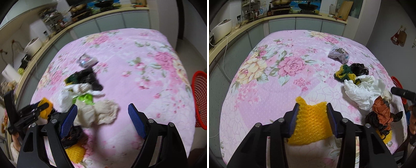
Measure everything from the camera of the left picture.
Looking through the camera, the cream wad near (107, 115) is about 5.5 in away.
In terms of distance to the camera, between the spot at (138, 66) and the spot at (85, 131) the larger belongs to the spot at (138, 66).
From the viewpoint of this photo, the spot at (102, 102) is 5.6 in away.
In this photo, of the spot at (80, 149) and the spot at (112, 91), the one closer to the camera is the spot at (80, 149).
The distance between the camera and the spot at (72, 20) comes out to 42.6 in.
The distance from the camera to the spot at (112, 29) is 36.2 in.
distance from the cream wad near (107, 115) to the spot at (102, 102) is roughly 1.0 in
